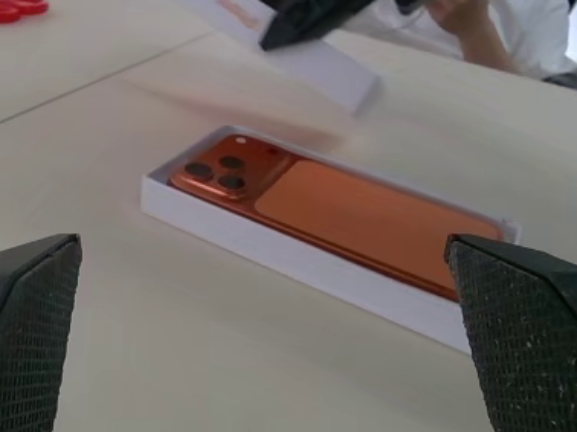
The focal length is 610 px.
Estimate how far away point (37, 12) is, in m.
0.58
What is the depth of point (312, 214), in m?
0.30
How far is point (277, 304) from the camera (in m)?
0.27
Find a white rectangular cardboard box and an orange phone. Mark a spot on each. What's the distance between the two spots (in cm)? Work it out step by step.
White rectangular cardboard box: pixel (316, 64), depth ≈ 37.9 cm
Orange phone: pixel (328, 197), depth ≈ 31.2 cm
Offset in the image plane ≈ 8.3 cm
Depth offset = 37.9 - 31.2 = 6.7 cm
Straight-line distance = √(offset in the image plane² + depth offset²) = √(8.3² + 6.7²) = 10.7 cm
